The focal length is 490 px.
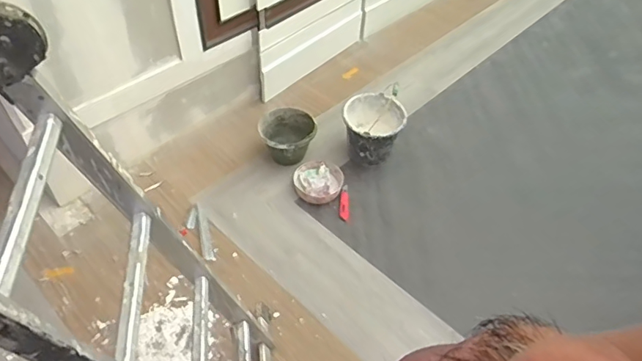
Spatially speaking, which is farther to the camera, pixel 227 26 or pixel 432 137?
pixel 432 137

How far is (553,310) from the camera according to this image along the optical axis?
1.814 meters

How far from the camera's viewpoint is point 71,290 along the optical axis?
5.298 ft

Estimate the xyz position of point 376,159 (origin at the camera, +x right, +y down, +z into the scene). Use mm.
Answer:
(229, -87, 2017)

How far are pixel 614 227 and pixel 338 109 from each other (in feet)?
3.905

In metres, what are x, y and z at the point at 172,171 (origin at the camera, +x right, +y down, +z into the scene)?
(-0.586, -0.036, 1.922)

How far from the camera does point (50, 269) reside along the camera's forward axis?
1635mm

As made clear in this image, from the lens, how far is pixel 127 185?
0.893m

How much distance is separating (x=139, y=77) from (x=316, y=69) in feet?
3.238

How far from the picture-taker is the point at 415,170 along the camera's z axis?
2.058m

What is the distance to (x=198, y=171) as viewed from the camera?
1.952 meters

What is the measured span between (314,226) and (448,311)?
1.896 feet

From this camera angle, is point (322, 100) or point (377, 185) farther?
point (322, 100)

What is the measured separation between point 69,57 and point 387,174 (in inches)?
48.25

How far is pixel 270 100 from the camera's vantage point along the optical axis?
8.017ft

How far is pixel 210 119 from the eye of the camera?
2.066 m

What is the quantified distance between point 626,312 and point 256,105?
5.491 ft

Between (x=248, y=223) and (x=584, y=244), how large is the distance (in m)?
1.279

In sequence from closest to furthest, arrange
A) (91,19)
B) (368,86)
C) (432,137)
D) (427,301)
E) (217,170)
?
1. (91,19)
2. (427,301)
3. (217,170)
4. (432,137)
5. (368,86)

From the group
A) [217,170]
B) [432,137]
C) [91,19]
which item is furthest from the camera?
[432,137]

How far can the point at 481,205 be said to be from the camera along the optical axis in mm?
1965

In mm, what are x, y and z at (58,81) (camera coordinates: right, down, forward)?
(-825, -310, 1529)
